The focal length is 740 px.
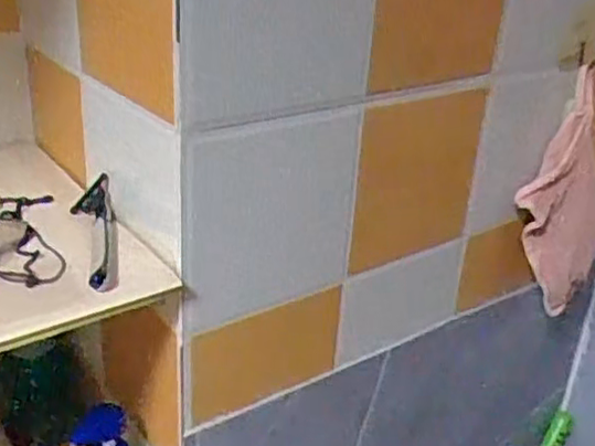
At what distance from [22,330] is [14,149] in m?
0.303

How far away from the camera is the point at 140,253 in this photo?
0.515 m

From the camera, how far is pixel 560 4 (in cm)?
69.3

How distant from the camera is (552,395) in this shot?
98.3cm

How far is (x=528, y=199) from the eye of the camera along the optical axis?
28.41 inches

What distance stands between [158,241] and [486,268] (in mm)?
369

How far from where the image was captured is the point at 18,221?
1.744ft

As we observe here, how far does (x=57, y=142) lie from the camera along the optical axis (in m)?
0.630

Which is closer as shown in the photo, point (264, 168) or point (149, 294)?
point (149, 294)

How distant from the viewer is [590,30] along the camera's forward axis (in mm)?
705

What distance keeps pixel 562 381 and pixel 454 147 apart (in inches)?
17.33

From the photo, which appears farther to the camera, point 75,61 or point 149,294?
point 75,61

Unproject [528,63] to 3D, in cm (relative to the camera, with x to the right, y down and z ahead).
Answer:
(20.4, -14.1, 65.4)

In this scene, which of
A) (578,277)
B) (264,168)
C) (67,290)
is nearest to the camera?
(67,290)

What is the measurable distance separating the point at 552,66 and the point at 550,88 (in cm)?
2.2

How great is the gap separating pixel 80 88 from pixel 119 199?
91mm

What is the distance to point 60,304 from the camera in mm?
453

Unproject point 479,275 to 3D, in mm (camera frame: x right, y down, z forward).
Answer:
(183, 53, 741)

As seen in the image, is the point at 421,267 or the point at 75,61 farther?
the point at 421,267

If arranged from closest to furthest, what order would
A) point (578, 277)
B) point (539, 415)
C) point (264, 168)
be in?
point (264, 168) < point (578, 277) < point (539, 415)

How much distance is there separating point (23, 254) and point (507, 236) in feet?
1.515

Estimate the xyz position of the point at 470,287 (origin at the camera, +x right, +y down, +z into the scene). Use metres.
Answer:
(0.175, 0.065, 0.744)

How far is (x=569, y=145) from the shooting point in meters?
0.719
